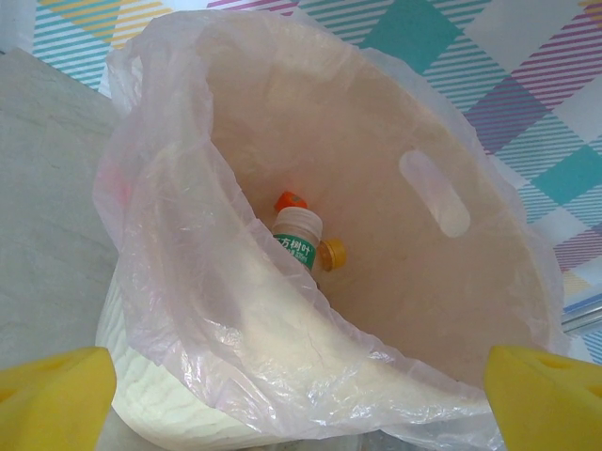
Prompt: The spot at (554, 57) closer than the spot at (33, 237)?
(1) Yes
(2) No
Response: (2)

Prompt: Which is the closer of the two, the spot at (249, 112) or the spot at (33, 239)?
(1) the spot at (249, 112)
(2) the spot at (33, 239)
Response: (1)

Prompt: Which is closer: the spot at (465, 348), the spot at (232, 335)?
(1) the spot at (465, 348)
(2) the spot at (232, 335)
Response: (2)

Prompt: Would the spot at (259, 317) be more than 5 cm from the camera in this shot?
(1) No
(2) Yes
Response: (2)

